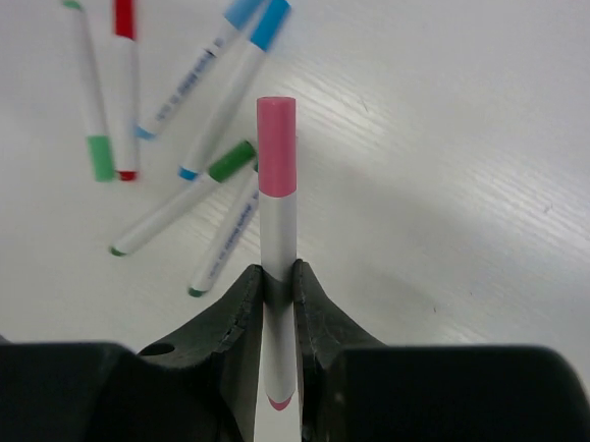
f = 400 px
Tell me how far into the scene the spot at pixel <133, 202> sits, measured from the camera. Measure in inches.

About 10.7 in.

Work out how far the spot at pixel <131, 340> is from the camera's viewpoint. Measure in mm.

About 283 mm.

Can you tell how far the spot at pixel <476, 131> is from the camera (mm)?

About 214 mm.

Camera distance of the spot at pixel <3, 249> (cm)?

About 30.5 cm.

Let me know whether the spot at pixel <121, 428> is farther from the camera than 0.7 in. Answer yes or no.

Yes.

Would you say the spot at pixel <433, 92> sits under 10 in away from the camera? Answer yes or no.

Yes.

